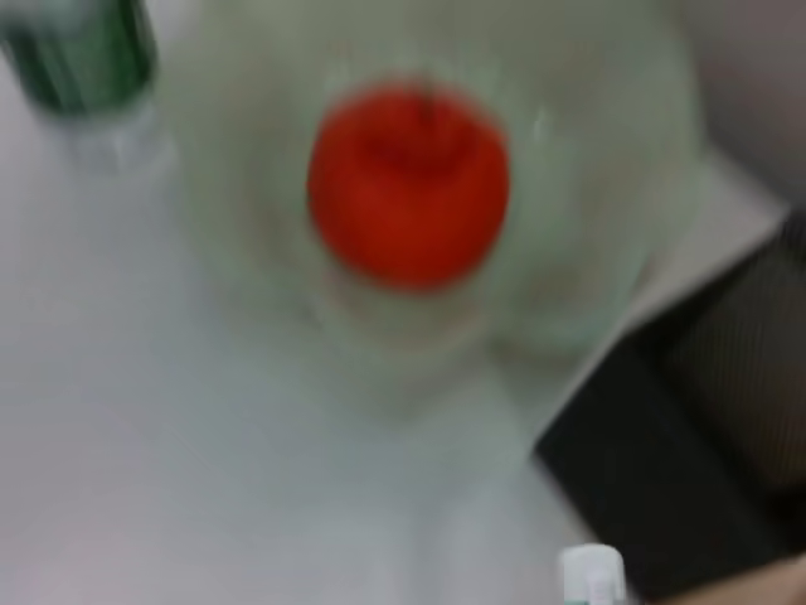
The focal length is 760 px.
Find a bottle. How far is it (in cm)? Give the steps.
Location: (82, 56)
Endpoints: (20, 85), (151, 85)
Size in the image = 151 - 20 = 131 px
Physical size ≈ 5.0 cm
Distance = focal length × physical size / size in the image = 760 × 5.0 / 131 = 29.0 cm
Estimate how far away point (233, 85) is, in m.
0.335
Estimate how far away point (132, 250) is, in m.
0.340
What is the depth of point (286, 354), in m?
0.326
